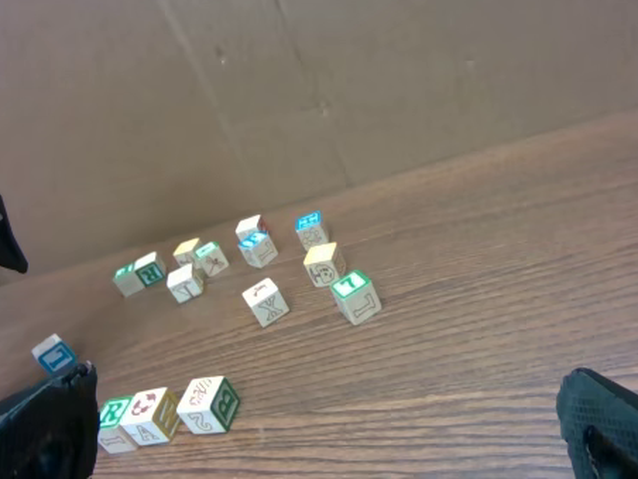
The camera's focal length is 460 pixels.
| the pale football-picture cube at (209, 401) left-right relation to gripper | left |
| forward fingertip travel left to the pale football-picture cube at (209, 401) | 177 mm |
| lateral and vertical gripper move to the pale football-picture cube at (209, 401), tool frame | left by 98 mm / down by 187 mm |
